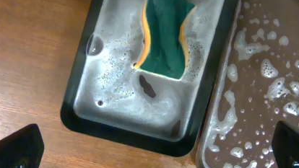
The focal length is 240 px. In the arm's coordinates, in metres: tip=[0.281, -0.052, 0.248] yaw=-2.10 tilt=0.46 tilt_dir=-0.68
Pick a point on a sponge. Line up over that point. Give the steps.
Sponge: at (166, 34)
Spot straight below the gripper: (145, 75)
Gap right in the image ≈ 0.026 m
Gap up in the image ≈ 0.058 m
Image right, in the arm's axes = (cos(yaw), sin(yaw)) = (cos(-2.10), sin(-2.10)) = (-0.505, -0.863)
Image up, in the arm's axes = (-sin(yaw), cos(yaw)) = (0.863, -0.505)
Move = gap right × image right + gap up × image up = 0.026 × (-0.505, -0.863) + 0.058 × (0.863, -0.505) = (0.037, -0.052) m
Goal = tip + move = (0.281, -0.052) + (0.037, -0.052) = (0.318, -0.104) m
Length of the move = √(0.037² + (-0.052)²) = 0.064 m
Lined up before the move (within 0.02 m)? 0.064 ≥ 0.02, so no
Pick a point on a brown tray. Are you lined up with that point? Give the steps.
Brown tray: at (253, 88)
Spot straight below the gripper: (145, 75)
Gap right in the image ≈ 0.165 m
Gap up in the image ≈ -0.021 m
Image right, in the arm's axes = (cos(yaw), sin(yaw)) = (cos(-2.10), sin(-2.10)) = (-0.505, -0.863)
Image up, in the arm's axes = (-sin(yaw), cos(yaw)) = (0.863, -0.505)
Move = gap right × image right + gap up × image up = 0.165 × (-0.505, -0.863) + (-0.021) × (0.863, -0.505) = (-0.101, -0.132) m
Goal = tip + move = (0.281, -0.052) + (-0.101, -0.132) = (0.180, -0.184) m
Length of the move = √((-0.101)² + (-0.132)²) = 0.166 m
Lined up (within 0.02 m)? 0.166 ≥ 0.02, so no
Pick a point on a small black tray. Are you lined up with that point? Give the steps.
Small black tray: at (83, 78)
Spot straight below the gripper: (145, 75)
Gap right in the image ≈ -0.091 m
Gap up in the image ≈ -0.005 m
Image right, in the arm's axes = (cos(yaw), sin(yaw)) = (cos(-2.10), sin(-2.10)) = (-0.505, -0.863)
Image up, in the arm's axes = (-sin(yaw), cos(yaw)) = (0.863, -0.505)
Move = gap right × image right + gap up × image up = -0.091 × (-0.505, -0.863) + (-0.005) × (0.863, -0.505) = (0.042, 0.081) m
Goal = tip + move = (0.281, -0.052) + (0.042, 0.081) = (0.323, 0.029) m
Length of the move = √(0.042² + 0.081²) = 0.091 m
Lined up (within 0.02 m)? 0.091 ≥ 0.02, so no
